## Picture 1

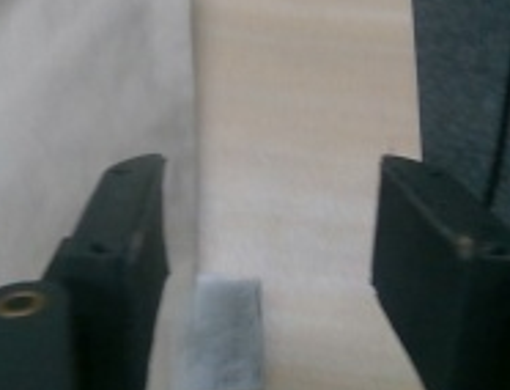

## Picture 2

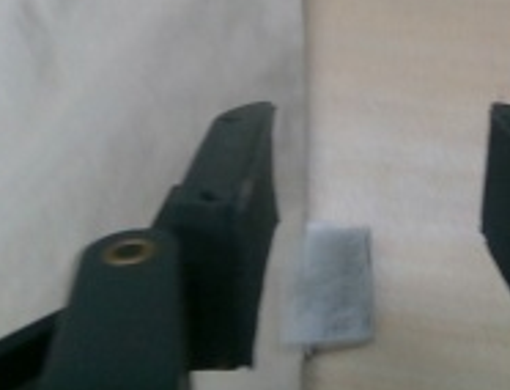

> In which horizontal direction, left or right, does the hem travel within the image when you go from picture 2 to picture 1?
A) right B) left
B) left
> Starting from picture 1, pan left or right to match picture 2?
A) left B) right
A) left
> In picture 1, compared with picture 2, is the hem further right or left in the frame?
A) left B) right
A) left
